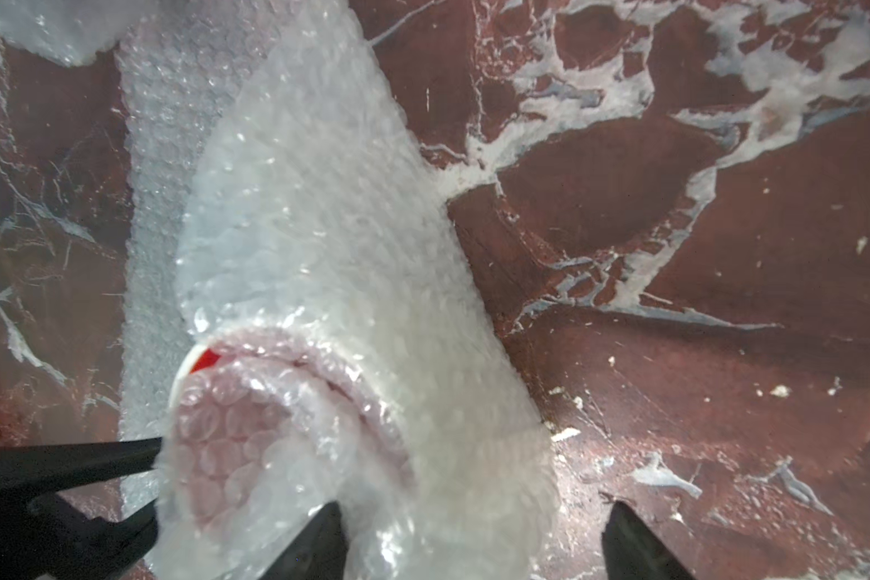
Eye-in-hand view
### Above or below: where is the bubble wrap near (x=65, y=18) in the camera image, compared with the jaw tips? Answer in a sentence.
In the camera image, the bubble wrap near (x=65, y=18) is above the jaw tips.

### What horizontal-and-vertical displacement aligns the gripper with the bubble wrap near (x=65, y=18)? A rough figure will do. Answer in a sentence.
The alignment correction needed for the bubble wrap near (x=65, y=18) in the gripper's frame is 0.17 m left and 0.12 m up.

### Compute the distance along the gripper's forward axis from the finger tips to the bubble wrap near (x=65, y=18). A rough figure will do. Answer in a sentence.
The gripper's remaining advance to be level with the bubble wrap near (x=65, y=18) is 0.12 m.

